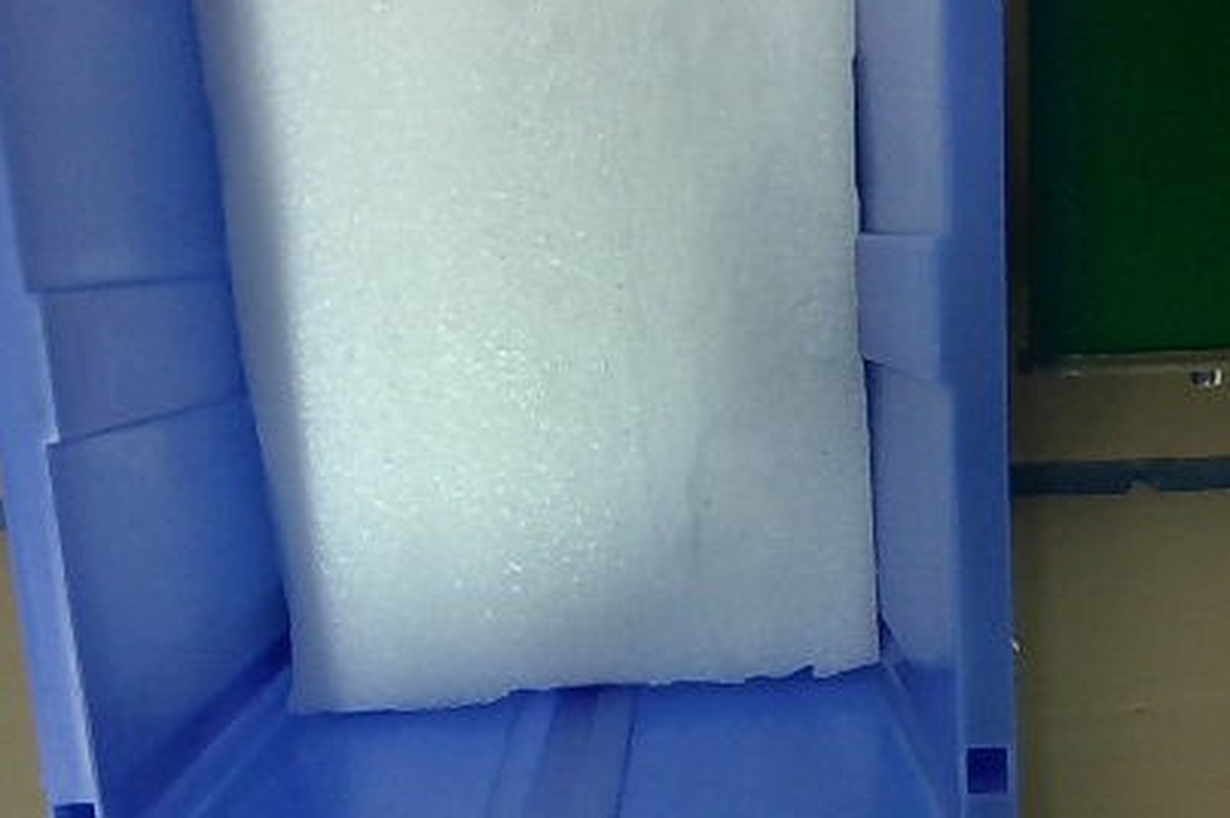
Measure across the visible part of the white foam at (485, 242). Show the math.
Physical size ≈ 16.7 cm
Endpoints: (232, 252), (855, 228)
Size in pixels = √((855 - 232)² + (252 - 228)²) = 623 px
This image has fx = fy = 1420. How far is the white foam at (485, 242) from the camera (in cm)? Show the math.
Depth = focal length × physical size / size in pixels = 1420 × 16.7 / 623 = 38.1 cm
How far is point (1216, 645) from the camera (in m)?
0.437
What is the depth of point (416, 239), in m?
0.381
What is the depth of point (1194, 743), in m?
0.444
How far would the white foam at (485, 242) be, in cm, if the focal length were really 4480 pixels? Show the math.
Depth = focal length × physical size / size in pixels = 4480 × 16.7 / 623 = 120.1 cm
